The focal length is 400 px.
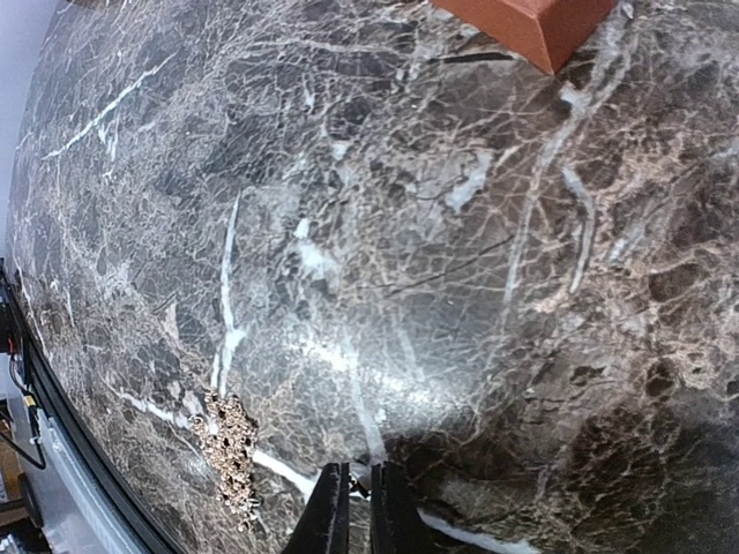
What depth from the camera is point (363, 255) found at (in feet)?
0.33

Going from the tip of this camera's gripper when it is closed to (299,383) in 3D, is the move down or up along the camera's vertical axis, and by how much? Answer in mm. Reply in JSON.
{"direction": "up", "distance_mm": 21}

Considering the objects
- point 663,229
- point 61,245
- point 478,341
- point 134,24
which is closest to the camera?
point 663,229

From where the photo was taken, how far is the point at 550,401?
75 millimetres

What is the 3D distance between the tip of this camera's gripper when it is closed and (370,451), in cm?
0.8

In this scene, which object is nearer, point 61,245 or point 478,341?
point 478,341

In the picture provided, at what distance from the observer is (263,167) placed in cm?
11.9

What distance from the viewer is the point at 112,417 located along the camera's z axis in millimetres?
194

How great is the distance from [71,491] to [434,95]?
0.43 m

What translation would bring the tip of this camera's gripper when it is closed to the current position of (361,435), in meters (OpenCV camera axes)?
(0.001, -0.010, 0.007)

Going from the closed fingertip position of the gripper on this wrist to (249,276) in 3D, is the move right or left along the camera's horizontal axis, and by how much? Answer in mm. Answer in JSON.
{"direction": "left", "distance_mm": 35}

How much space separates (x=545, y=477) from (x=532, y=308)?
39 millimetres

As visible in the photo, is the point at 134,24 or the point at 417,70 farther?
the point at 134,24

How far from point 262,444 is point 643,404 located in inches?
4.39

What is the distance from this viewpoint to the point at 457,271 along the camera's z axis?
0.284ft

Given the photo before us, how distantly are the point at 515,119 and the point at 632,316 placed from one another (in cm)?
4.9

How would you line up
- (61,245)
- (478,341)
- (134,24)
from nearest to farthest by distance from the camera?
1. (478,341)
2. (134,24)
3. (61,245)

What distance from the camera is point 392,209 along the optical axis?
0.10m

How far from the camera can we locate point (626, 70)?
0.06 metres

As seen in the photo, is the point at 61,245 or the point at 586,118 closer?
the point at 586,118

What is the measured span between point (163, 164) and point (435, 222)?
0.13 meters

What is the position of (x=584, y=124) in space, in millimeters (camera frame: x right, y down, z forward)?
(48, -32, 70)

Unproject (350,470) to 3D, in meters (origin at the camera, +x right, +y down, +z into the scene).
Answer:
(-0.002, 0.054, 0.103)

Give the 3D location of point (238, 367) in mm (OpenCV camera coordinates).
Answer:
(-40, 30, 126)

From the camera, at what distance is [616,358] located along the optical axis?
0.07 meters

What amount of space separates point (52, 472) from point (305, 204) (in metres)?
0.46

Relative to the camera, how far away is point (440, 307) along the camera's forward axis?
8.9 centimetres
